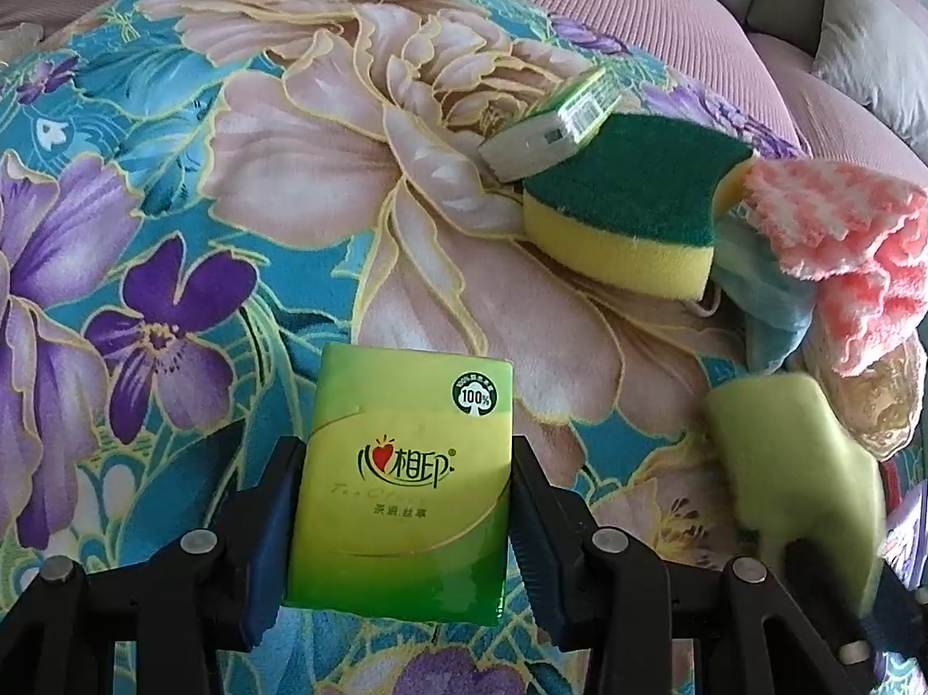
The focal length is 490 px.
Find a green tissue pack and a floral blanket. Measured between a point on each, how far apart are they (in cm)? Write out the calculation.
Green tissue pack: pixel (407, 404), depth ~ 11.1 cm
Floral blanket: pixel (1, 254), depth ~ 15.6 cm
Offset in the image plane ~ 17.7 cm
Depth offset = 15.6 - 11.1 = 4.5 cm
Distance = sqrt(offset in the image plane**2 + depth offset**2) = sqrt(17.7**2 + 4.5**2) = 18.3 cm
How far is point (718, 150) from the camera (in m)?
0.165
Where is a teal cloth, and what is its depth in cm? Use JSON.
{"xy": [759, 286], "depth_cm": 15.1}
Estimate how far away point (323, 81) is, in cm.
22.3
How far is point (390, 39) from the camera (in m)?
0.254
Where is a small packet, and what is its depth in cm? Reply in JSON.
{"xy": [552, 125], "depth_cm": 17.3}
